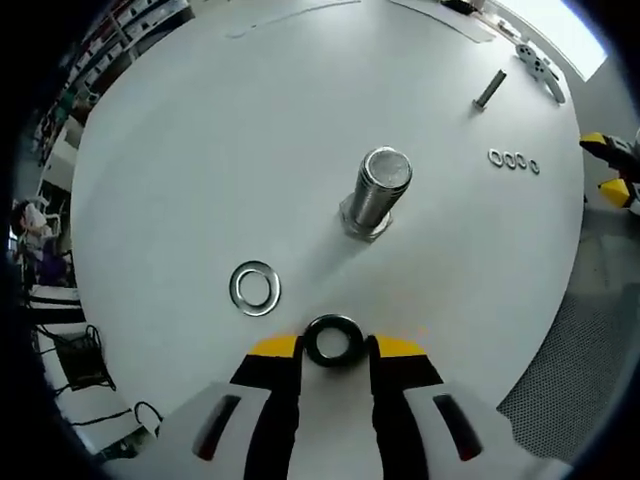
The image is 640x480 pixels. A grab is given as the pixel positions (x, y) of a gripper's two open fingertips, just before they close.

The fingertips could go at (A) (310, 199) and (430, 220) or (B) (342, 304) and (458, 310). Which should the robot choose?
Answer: A

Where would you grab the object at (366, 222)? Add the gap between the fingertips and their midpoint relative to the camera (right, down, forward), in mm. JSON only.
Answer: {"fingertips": [[311, 179], [431, 226]], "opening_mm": 64, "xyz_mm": [19, -20, 99]}

